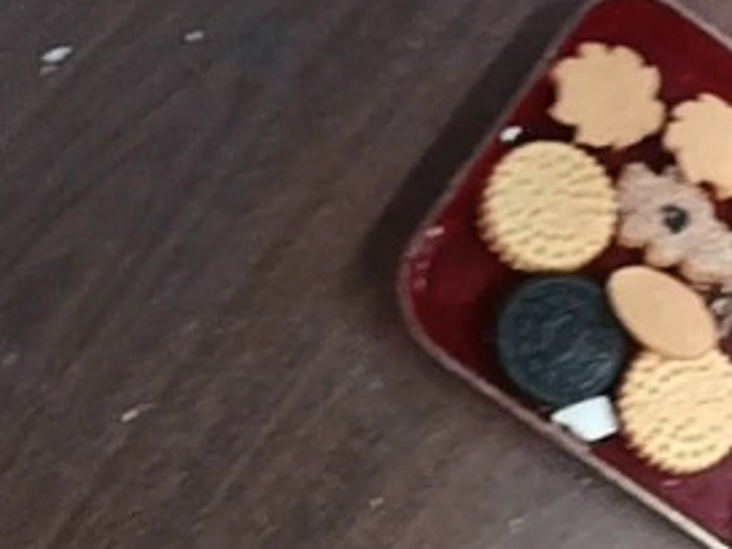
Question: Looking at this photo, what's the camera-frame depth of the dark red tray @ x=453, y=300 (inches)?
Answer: 12.5 inches

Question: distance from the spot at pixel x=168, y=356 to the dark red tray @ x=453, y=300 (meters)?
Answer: 0.102 meters

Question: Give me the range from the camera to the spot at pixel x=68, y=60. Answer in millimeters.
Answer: 336 millimeters

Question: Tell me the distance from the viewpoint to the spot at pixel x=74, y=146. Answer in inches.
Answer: 12.9 inches

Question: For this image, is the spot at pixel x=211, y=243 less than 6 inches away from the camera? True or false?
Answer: false

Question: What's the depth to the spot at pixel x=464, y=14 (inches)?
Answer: 13.6 inches

